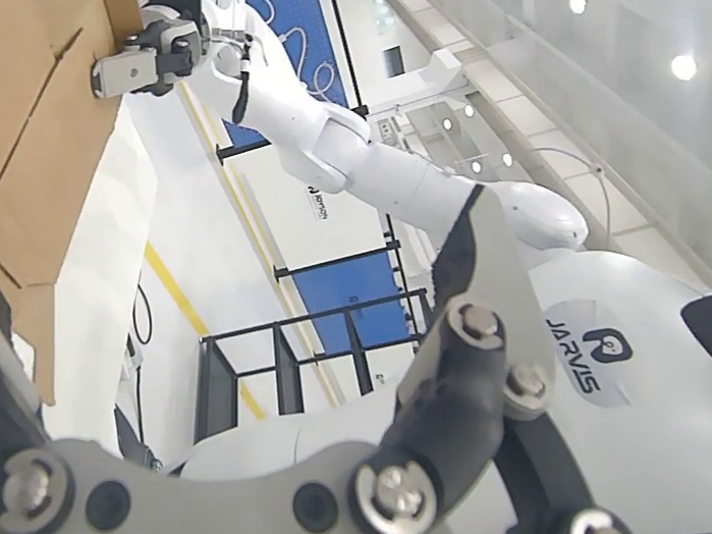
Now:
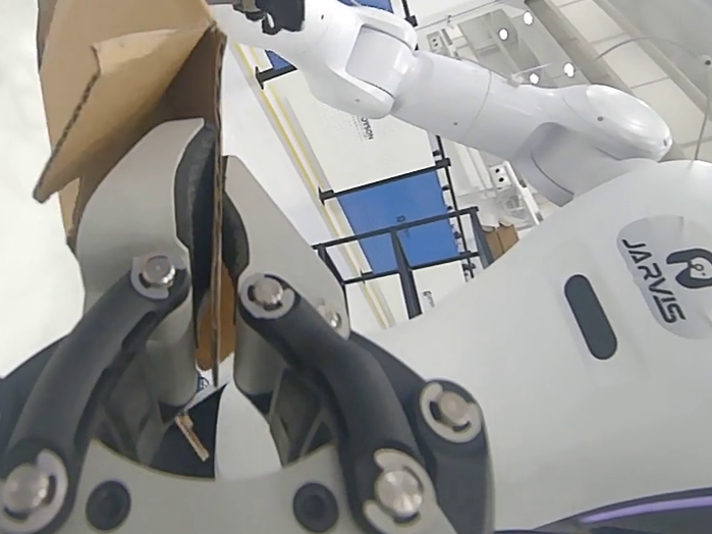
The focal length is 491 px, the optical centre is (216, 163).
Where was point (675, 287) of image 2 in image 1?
[591, 362]
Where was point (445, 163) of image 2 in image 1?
[395, 245]
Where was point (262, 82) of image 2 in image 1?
[222, 159]
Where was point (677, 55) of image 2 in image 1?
[604, 149]
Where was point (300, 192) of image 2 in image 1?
[256, 269]
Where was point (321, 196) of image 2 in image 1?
[276, 274]
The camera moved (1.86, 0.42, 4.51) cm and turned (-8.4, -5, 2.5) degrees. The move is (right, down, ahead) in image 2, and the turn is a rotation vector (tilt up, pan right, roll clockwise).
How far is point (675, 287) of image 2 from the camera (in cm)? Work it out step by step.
Match in image 1: (591, 362)
Lens distortion: too large to triangulate
Depth by eye ≈ 32.2 cm
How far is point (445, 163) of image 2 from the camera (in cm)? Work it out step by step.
Match in image 1: (395, 245)
Lens distortion: small
Without the rotation = (395, 245) rotated by (8.4, 5, -2.5) degrees = (445, 165)
Shift in y = 165 - 163 = 2 px, too small to triangulate
Depth by eye ≈ 373.6 cm
